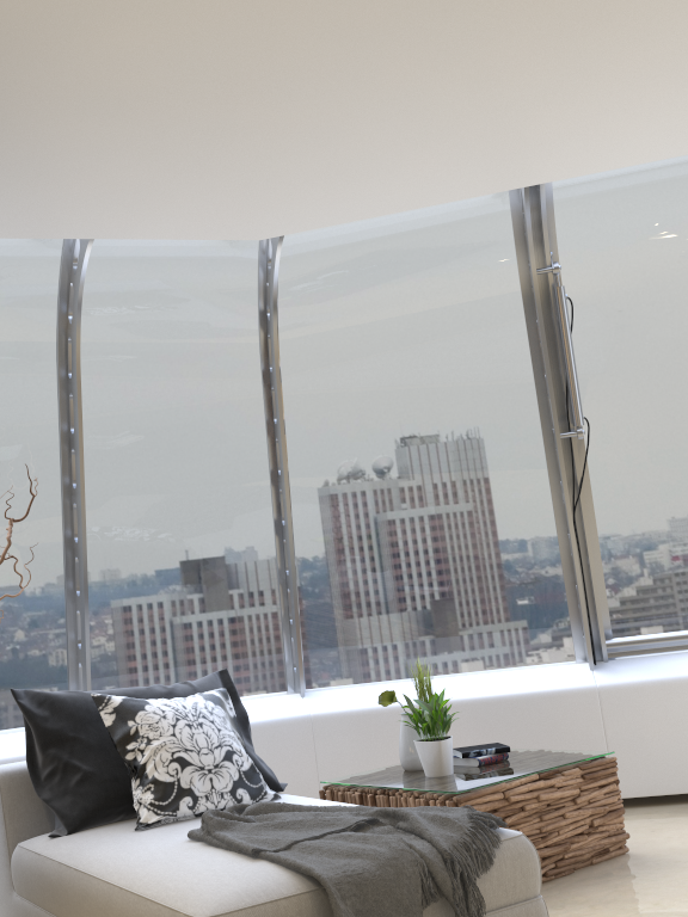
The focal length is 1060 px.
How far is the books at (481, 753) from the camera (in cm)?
474.9
